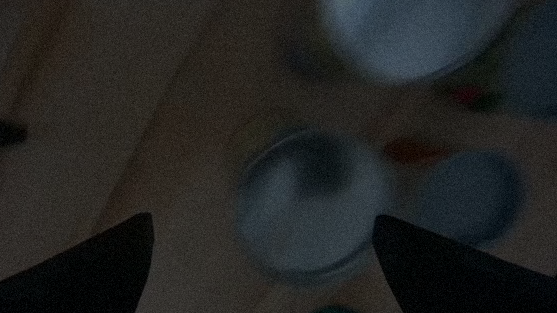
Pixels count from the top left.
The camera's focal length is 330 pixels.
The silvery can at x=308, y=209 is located 36 mm from the end effector's fingertips.
